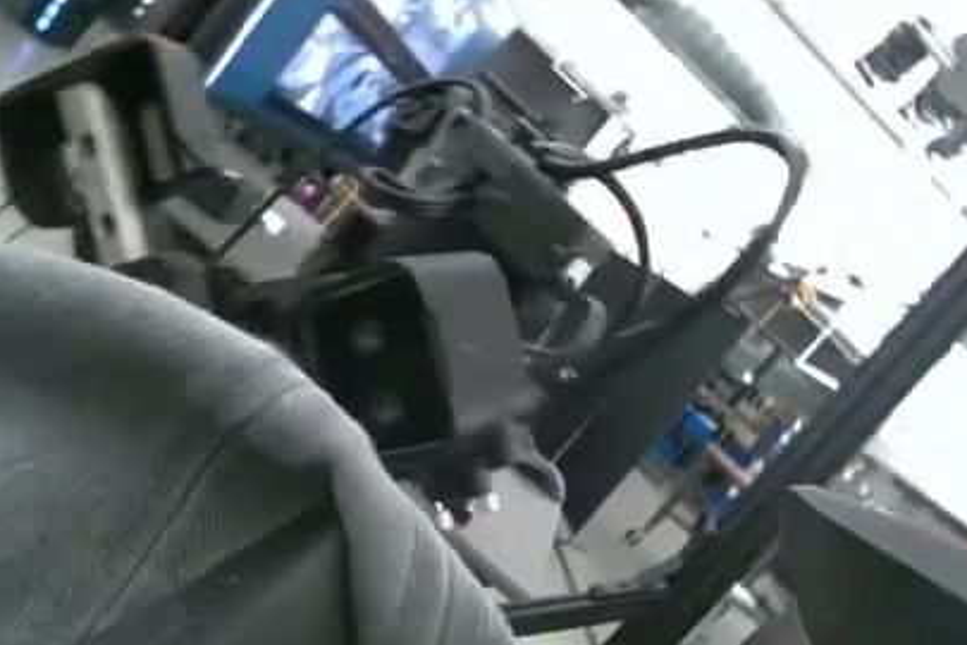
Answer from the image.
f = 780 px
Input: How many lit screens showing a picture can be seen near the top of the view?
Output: There is one lit screen showing a picture.
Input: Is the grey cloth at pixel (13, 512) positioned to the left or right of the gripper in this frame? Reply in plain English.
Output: Going by the photo, left.
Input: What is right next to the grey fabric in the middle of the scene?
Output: A dark, open-fronted boxy piece of equipment is next to the grey fabric.
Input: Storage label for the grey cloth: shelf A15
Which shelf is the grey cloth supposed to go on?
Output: The grey cloth should go on shelf A15.
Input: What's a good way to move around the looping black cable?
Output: Go slowly and avoid snagging it.
